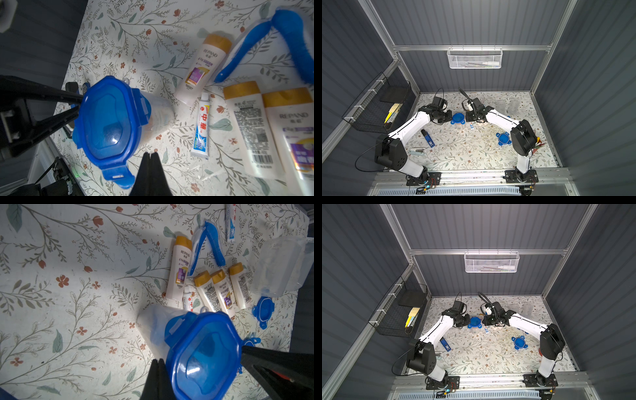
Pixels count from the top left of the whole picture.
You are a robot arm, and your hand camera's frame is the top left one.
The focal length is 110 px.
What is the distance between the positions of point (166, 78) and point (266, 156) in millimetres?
188

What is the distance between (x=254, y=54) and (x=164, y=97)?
6.47 inches

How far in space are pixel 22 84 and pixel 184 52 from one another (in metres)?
0.238

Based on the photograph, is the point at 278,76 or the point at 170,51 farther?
the point at 170,51

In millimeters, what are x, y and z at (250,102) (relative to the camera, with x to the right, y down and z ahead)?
(139, 9, 155)

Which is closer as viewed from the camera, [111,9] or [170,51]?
[170,51]

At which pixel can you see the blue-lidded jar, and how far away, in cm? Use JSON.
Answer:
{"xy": [108, 122], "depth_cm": 10.6}

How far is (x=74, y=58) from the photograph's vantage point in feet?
1.409

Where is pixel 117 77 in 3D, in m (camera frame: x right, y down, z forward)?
(-0.097, -0.049, 0.312)

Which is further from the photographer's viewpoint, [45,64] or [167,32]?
[45,64]

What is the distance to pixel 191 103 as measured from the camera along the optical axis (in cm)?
19.3

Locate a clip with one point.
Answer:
[118,176]

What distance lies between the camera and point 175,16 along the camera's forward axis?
0.246 m

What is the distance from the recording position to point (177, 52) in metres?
0.237

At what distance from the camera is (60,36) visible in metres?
0.446

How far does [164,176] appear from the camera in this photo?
6.7 centimetres

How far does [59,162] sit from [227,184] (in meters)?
0.517

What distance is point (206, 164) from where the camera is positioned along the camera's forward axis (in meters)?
0.193

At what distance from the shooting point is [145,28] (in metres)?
0.282
